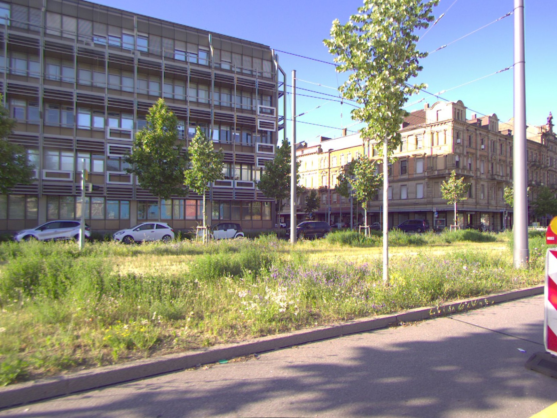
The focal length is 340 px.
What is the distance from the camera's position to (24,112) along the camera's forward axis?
3011 cm

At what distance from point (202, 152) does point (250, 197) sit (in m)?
22.7

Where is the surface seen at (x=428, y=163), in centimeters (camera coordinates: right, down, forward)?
(2367, -699, 5450)

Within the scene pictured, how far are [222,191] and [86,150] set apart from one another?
1358 centimetres

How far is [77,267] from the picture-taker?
5901 mm

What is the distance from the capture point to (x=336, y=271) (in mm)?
8037

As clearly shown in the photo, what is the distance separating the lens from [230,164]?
126 ft

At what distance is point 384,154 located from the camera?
22.7 feet

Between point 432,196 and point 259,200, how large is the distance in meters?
30.0

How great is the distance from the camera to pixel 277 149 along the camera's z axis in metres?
31.6

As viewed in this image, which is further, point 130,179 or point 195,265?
point 130,179

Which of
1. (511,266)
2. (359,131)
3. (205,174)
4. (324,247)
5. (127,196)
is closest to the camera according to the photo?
(359,131)

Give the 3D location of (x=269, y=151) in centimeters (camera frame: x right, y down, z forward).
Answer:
(-102, -635, 3907)

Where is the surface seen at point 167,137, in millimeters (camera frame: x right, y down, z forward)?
(-8447, -5243, 26058)

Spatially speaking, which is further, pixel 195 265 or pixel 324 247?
pixel 324 247

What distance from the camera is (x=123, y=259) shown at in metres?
9.93

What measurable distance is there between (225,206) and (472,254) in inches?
1396

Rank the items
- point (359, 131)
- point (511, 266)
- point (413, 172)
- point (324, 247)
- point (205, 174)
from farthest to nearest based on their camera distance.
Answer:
point (413, 172) → point (205, 174) → point (324, 247) → point (511, 266) → point (359, 131)

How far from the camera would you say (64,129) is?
102 ft

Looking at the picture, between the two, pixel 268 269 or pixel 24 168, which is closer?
pixel 268 269

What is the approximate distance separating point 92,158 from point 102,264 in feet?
101

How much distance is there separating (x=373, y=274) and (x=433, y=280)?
71.3 inches

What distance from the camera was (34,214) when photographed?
3020 centimetres
